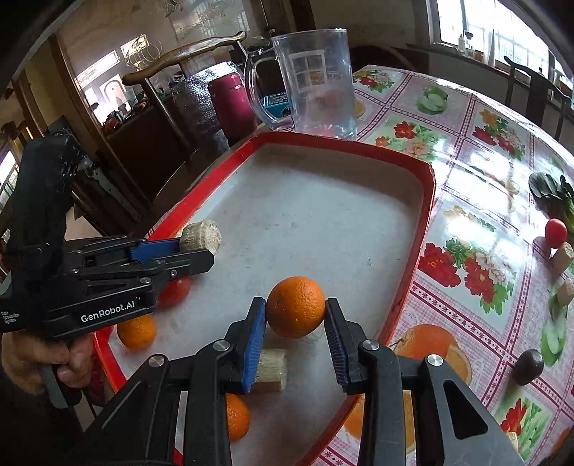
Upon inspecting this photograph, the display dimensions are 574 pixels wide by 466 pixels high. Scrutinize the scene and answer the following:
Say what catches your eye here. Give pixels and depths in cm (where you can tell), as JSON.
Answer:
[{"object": "pale chunk", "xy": [272, 369], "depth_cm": 10.1}, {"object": "desk", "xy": [466, 172], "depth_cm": 18.6}, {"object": "dark plum", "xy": [530, 366]}, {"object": "cherry tomato", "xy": [556, 232]}]

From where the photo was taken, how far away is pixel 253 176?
9.42 inches

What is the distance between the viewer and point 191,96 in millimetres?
466

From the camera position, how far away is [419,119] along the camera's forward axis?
243 millimetres

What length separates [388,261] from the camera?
151 mm

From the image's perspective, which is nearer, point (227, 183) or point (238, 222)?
point (238, 222)

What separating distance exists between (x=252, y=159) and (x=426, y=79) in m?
0.348

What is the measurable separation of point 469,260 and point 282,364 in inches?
6.28

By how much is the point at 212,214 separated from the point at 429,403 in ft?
0.753

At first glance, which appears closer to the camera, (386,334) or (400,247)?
(386,334)

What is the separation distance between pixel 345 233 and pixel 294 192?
7.0cm

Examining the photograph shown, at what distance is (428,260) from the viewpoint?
0.480ft

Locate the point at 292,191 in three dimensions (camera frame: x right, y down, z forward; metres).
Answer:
(0.000, -0.054, 0.212)

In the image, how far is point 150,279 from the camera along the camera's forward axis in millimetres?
105

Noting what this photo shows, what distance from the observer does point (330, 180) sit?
0.689 feet

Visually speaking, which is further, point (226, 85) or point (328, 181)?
point (226, 85)

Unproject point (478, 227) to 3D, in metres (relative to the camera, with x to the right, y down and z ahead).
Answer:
(0.170, -0.017, 0.149)

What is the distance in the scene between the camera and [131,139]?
29.11 inches
